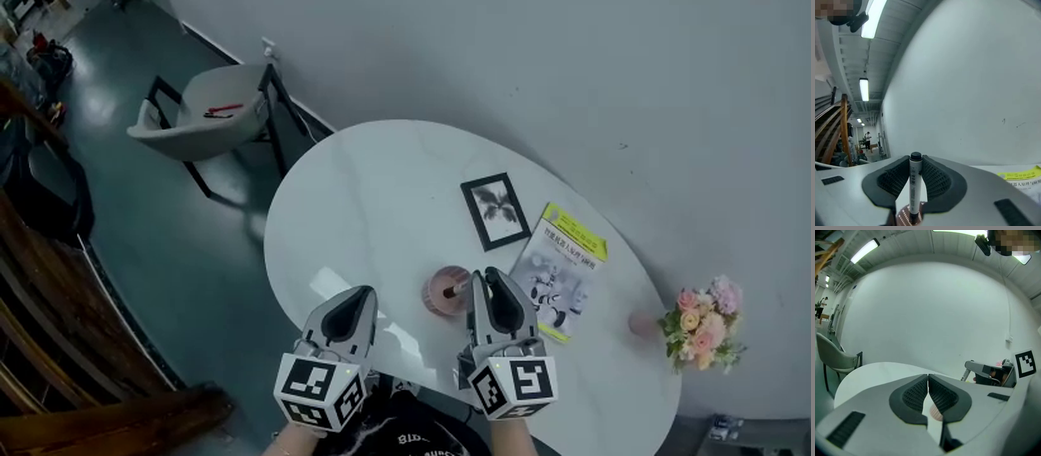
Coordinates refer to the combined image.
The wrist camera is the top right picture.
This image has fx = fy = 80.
Measured in 3D, the distance from the surface at [870, 79] to the marker @ [915, 185] is 9 feet.
The surface at [859, 125] lies at a distance from the surface at [901, 90] of about 13 feet.
The estimated depth of the surface at [948, 135] from the camera is 2 feet.
From the lens, the surface at [870, 79] is about 6 feet away.
The straight-line distance between the surface at [895, 118] and the surface at [897, 84] is 2 feet.
The z-distance from the camera to the surface at [859, 125] is 11 feet.
